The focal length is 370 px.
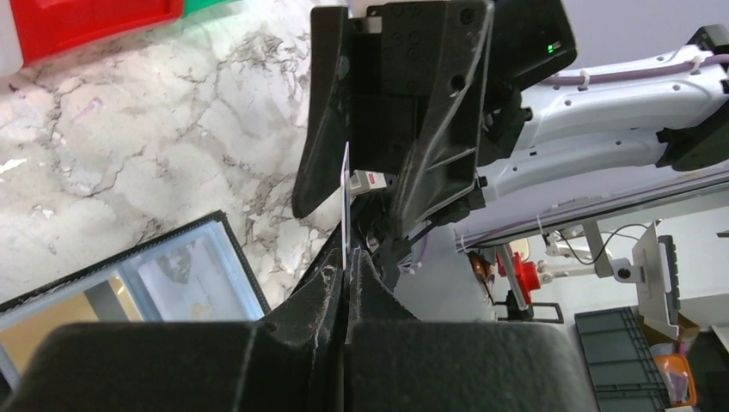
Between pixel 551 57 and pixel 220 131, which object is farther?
pixel 220 131

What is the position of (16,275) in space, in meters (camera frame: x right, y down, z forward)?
(-0.161, 0.030, 0.169)

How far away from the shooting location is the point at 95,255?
19.9 centimetres

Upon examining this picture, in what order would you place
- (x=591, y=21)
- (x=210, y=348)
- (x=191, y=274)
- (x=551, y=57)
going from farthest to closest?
(x=591, y=21)
(x=551, y=57)
(x=191, y=274)
(x=210, y=348)

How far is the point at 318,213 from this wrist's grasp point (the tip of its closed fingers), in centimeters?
25.5

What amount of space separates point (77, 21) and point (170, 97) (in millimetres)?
86

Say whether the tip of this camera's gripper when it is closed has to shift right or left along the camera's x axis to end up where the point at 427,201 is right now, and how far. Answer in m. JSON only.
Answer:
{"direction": "right", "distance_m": 0.038}

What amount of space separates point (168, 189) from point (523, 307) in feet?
4.745

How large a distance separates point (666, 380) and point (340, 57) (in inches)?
125.57

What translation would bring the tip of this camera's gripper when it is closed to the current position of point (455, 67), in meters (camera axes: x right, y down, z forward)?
(0.050, -0.088, 0.031)

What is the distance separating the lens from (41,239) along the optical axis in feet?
0.591

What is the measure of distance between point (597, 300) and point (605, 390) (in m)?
0.592

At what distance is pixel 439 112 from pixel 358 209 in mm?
295

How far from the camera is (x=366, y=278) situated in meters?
0.107

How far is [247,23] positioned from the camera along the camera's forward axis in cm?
38.0

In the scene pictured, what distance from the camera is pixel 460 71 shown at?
0.179 metres

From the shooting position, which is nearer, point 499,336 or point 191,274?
point 499,336

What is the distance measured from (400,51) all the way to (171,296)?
0.642 ft

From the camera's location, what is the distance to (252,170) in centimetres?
32.7

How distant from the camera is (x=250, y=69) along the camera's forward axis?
1.196 ft

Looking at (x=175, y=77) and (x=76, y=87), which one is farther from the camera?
(x=175, y=77)

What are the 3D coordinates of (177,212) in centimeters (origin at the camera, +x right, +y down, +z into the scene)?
(-12.9, 0.1, 25.1)

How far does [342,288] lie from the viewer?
10.1cm

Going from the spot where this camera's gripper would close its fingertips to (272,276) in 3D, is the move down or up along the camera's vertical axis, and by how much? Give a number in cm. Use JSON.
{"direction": "down", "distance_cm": 3.7}

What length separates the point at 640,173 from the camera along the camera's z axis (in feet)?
2.183

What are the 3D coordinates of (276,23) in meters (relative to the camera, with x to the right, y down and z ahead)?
(-0.107, -0.217, 0.431)

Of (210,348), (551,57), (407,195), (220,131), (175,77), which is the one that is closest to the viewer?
(210,348)
